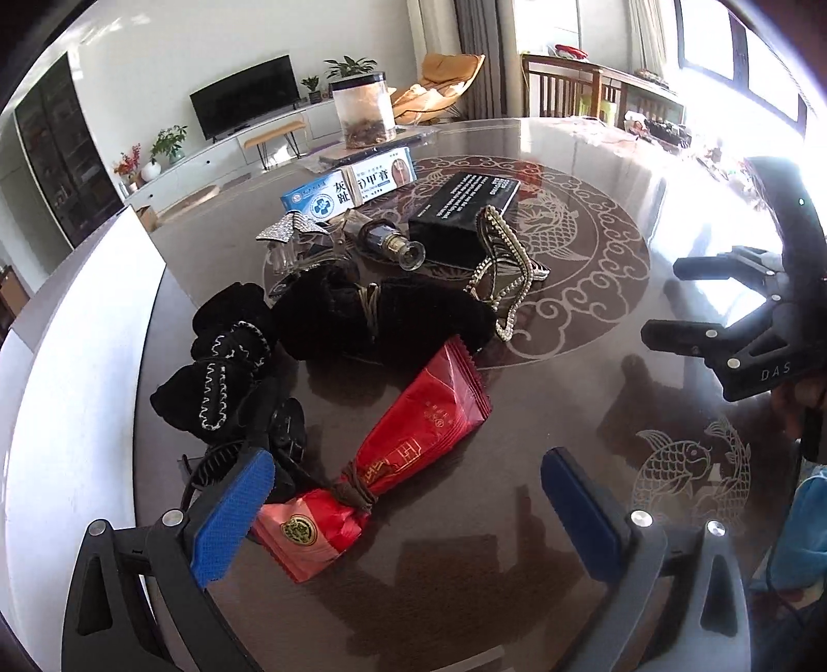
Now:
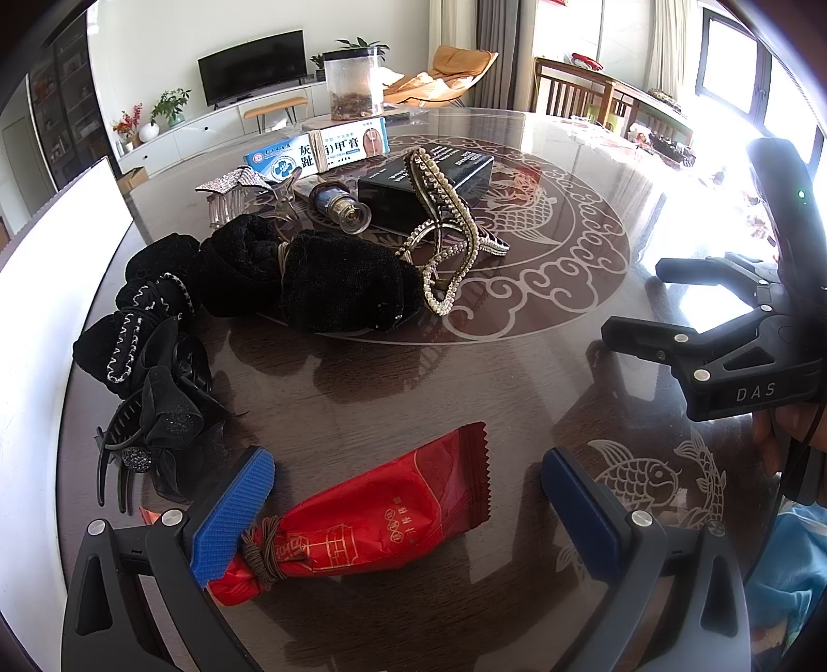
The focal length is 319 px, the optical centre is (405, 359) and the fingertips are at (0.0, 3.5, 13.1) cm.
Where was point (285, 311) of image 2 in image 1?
[379, 353]
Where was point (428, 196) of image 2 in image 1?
[487, 237]
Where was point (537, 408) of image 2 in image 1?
[591, 410]
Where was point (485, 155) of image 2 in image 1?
[511, 180]
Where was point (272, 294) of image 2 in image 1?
[357, 336]
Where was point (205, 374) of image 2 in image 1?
[301, 417]
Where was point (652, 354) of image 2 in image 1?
[688, 350]
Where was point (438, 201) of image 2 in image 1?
[495, 241]
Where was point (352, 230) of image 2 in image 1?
[409, 266]
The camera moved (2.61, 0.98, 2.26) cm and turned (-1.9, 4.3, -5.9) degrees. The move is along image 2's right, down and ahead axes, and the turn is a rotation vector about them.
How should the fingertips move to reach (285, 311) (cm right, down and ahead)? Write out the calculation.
Same point in image 1: (379, 353)
Lens distortion: too large to triangulate
Depth ≈ 11.5 cm
Right of the camera ≈ -4.6 cm
Down from the camera ≈ -1.8 cm
From the fingertips = (right, down, depth) - fingertips = (-4.6, -1.8, 11.5) - (0.0, 3.5, 13.1) = (-4.6, -5.3, -1.6) cm
Is that point where the fingertips would close? no
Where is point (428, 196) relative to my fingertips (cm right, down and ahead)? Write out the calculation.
Same point in image 1: (487, 237)
Lens distortion: too large to triangulate
Depth ≈ 12.5 cm
Right of the camera ≈ 1.0 cm
Down from the camera ≈ -7.1 cm
From the fingertips = (right, down, depth) - fingertips = (1.0, -7.1, 12.5) - (0.0, 3.5, 13.1) = (1.0, -10.6, -0.6) cm
Is that point where the fingertips would close? no
